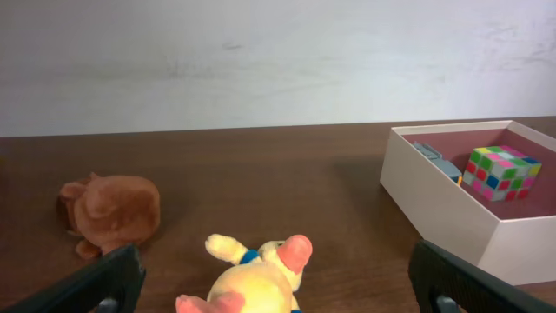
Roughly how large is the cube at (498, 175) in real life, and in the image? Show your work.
Actual size ≈ 8.0 cm
Edge pixels: (487, 198), (512, 148)
Size in the image = √((512 − 487)² + (198 − 148)²) = 56 px
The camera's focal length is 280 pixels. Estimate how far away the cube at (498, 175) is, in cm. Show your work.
Depth = focal length × actual size ÷ size in the image = 280 × 8.0 ÷ 56 = 40.0 cm
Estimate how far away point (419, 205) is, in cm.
33.5
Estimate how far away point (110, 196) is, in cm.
28.9
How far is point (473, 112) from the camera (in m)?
0.647
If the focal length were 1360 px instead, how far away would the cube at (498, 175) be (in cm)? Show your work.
Depth = focal length × actual size ÷ size in the image = 1360 × 8.0 ÷ 56 = 194.3 cm
